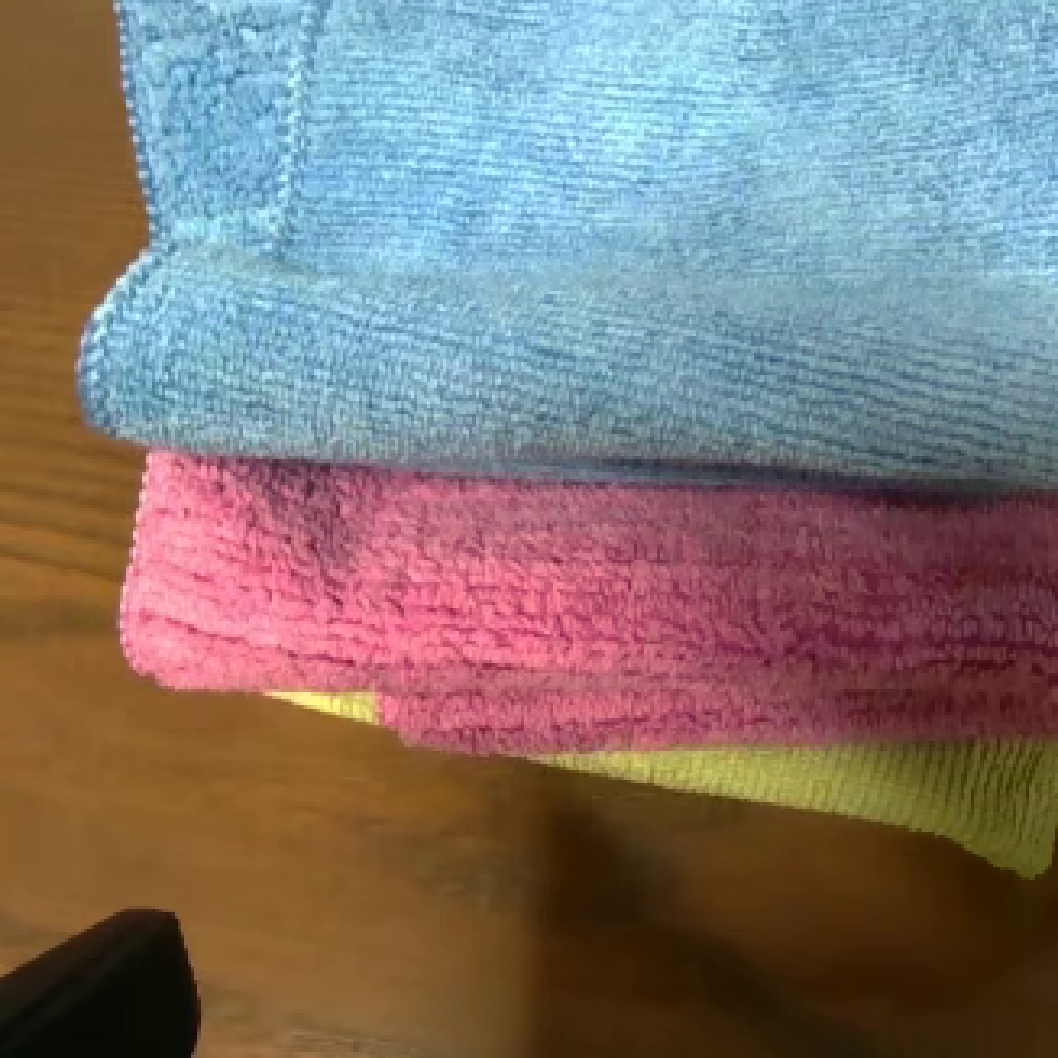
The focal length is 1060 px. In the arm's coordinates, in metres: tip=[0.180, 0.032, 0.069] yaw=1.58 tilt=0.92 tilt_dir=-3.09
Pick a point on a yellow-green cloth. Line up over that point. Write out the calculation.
Yellow-green cloth: at (901, 794)
Spot straight below the gripper: (671, 1024)
Error right in the image: about 0.037 m
Error up in the image: about 0.033 m
Image right, in the arm's axes = (cos(yaw), sin(yaw)) = (cos(1.58), sin(1.58)) = (-0.009, 1.000)
Image up, in the arm's axes = (-sin(yaw), cos(yaw)) = (-1.000, -0.009)
Move = error right * image right + error up * image up = 0.037 * (-0.009, 1.000) + 0.033 * (-1.000, -0.009) = (-0.033, 0.037) m
Goal = tip + move = (0.180, 0.032) + (-0.033, 0.037) = (0.147, 0.069) m
Length of the move = sqrt((-0.033)^2 + 0.037^2) = 0.050 m
Lined up already (within 0.02 m)? 0.050 >= 0.02, so no
